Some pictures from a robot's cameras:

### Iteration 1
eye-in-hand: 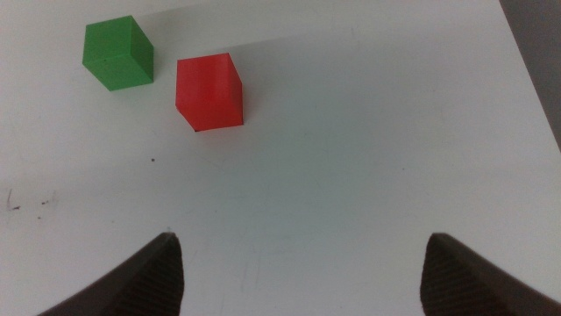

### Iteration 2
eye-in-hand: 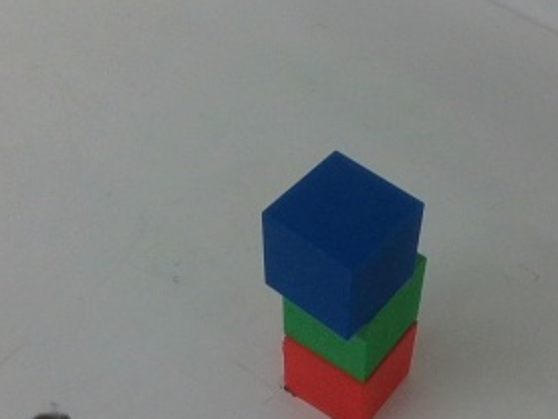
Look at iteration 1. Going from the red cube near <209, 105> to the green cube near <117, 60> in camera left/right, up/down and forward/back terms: 0.097 meters left, 0.051 meters up and 0.042 meters forward.
